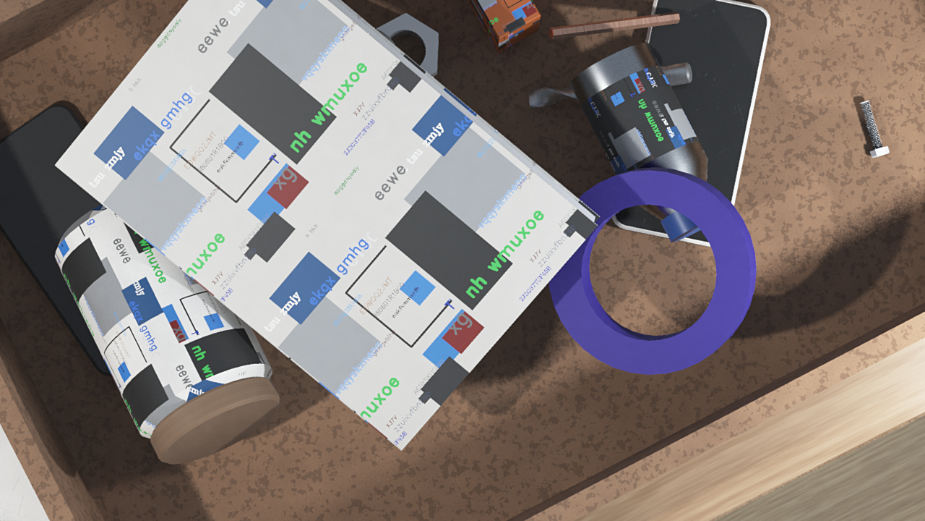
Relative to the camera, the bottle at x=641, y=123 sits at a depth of 5.9 feet.
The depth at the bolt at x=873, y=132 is 6.1 feet.
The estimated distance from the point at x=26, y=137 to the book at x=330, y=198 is 0.7 feet.
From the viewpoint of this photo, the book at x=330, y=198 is 5.7 feet away.
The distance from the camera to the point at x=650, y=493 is 6.1 feet.
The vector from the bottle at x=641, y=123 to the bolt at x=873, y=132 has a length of 0.5 feet.
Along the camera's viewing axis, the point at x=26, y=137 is 6.1 feet out.
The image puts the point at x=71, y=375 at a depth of 6.1 feet.
